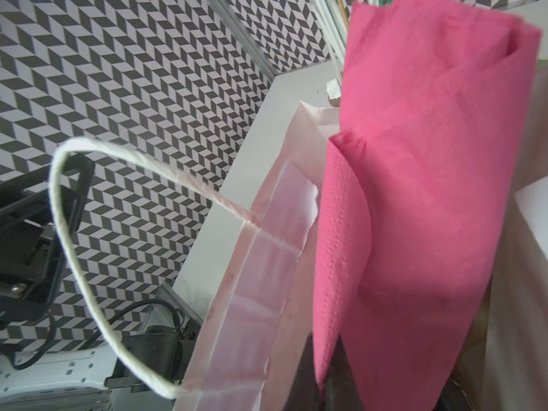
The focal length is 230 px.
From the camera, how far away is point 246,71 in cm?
80.3

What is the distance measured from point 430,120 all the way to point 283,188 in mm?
81

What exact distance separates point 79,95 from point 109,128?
0.236 feet

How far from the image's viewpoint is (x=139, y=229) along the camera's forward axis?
666 mm

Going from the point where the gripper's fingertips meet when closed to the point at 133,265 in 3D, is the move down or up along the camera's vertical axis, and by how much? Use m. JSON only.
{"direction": "down", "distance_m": 0.095}

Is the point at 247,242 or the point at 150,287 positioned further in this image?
the point at 150,287

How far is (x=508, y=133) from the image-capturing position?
6.6 centimetres

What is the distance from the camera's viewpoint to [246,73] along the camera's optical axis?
0.804 m

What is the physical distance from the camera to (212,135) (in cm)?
76.6

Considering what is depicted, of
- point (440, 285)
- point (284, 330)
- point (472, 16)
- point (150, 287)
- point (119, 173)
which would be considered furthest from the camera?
point (150, 287)

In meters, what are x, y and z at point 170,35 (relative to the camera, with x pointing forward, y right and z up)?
(0.666, -0.256, 0.409)

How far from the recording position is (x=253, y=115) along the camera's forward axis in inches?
33.08

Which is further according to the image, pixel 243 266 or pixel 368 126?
pixel 243 266

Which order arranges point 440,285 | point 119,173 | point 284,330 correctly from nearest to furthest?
point 440,285
point 284,330
point 119,173

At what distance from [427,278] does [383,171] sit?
0.048 m

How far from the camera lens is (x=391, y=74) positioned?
0.253 feet

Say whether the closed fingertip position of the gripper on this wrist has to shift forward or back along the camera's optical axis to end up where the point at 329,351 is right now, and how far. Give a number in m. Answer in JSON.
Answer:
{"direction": "back", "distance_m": 0.026}

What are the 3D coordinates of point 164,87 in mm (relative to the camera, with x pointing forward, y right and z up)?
(670, -275, 286)

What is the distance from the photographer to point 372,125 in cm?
8.2

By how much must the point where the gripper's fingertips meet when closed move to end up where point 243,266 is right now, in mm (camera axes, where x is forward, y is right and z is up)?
(34, -30, 23)

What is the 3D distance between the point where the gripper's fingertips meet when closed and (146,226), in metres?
0.676

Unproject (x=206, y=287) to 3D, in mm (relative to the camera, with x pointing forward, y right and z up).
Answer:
(582, -156, -187)

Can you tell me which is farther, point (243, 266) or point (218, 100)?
point (218, 100)

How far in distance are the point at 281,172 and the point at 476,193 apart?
91mm

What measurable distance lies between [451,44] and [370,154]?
4.0 centimetres

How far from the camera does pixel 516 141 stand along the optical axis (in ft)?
0.218

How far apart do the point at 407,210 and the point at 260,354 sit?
11.7 centimetres
